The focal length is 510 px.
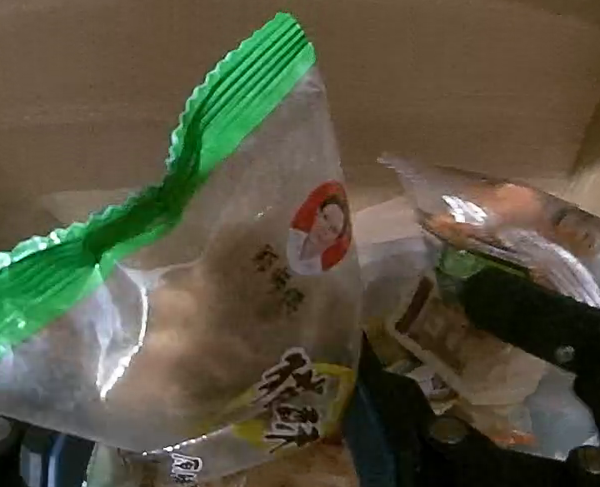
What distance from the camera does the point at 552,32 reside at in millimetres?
321

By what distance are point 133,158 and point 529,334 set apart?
220 mm

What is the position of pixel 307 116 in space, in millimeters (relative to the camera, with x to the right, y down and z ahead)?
(2, -22, 87)

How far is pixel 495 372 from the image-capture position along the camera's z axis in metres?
0.22

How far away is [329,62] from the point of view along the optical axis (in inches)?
10.87

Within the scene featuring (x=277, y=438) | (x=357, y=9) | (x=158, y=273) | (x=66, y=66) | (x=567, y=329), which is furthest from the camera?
(x=357, y=9)

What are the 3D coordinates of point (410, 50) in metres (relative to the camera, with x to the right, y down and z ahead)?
(0.069, -0.114, 0.290)

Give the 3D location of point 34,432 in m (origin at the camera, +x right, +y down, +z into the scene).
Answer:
(-0.043, 0.033, 0.074)

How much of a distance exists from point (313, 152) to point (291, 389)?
0.04 m

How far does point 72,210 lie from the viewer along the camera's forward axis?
275 millimetres

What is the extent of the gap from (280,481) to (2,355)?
0.11 metres

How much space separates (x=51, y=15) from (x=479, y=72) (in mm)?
268

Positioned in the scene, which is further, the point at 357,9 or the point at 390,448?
the point at 357,9

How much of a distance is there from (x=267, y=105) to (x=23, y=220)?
240mm

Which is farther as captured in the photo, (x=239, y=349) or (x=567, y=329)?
(x=567, y=329)

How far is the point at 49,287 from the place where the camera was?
0.214 ft

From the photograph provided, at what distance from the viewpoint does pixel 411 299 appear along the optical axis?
0.25 m

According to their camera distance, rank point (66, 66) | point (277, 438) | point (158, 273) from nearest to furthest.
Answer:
point (158, 273) < point (277, 438) < point (66, 66)

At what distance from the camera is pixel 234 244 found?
81 millimetres

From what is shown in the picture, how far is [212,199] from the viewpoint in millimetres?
78

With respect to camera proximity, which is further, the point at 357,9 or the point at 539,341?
the point at 357,9

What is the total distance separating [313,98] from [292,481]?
12.2 centimetres

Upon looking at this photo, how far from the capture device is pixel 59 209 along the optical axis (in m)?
0.27
